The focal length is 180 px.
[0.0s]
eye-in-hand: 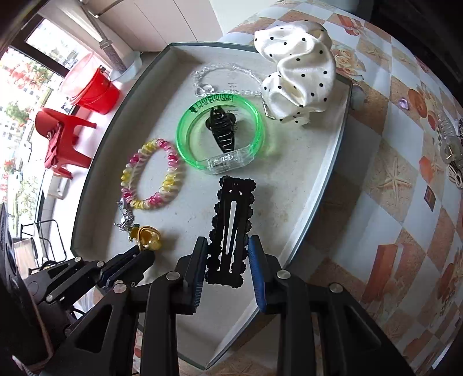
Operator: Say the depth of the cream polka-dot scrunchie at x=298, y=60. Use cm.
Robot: About 7.7 cm.
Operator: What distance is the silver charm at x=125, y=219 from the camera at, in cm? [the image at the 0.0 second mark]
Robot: Close to 16.7 cm.
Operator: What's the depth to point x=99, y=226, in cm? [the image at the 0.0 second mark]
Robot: It's 18.2 cm away.
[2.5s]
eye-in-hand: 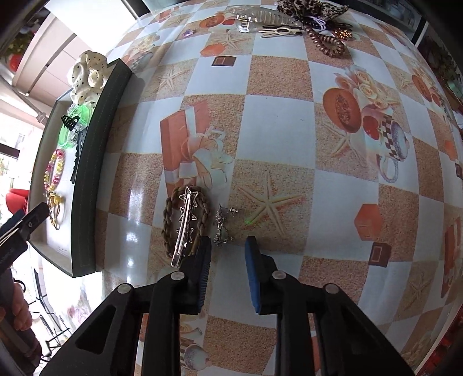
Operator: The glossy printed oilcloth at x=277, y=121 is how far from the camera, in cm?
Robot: Around 13.7 cm.
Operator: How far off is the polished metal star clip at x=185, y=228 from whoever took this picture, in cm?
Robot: Roughly 13.4 cm.
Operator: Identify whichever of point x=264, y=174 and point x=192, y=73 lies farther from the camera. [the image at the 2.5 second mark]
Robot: Point x=192, y=73 is deeper.
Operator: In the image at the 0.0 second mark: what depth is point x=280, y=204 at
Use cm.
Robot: It's about 13.9 cm away.
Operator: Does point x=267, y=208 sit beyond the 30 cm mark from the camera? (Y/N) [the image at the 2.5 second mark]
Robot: N
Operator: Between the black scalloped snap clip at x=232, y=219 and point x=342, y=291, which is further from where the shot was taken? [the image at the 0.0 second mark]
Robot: The black scalloped snap clip at x=232, y=219 sits farther back.
